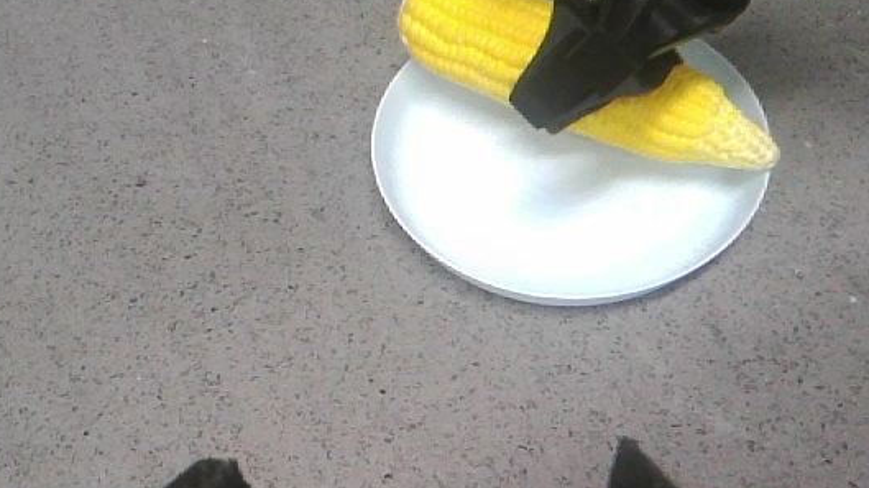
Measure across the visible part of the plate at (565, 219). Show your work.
Physical size: about 16.1 cm
Opposite edges: (371, 150), (712, 258)
Size in pixels = sqrt((712 - 371)^2 + (258 - 150)^2) = 358 px
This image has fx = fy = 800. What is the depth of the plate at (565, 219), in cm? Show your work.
Depth = focal length * physical size / size in pixels = 800 * 16.1 / 358 = 36.0 cm
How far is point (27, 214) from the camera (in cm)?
39.9
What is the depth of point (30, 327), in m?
0.36
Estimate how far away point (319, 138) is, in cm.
41.4
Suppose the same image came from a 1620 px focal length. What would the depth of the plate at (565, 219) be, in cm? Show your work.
Depth = focal length * physical size / size in pixels = 1620 * 16.1 / 358 = 72.9 cm
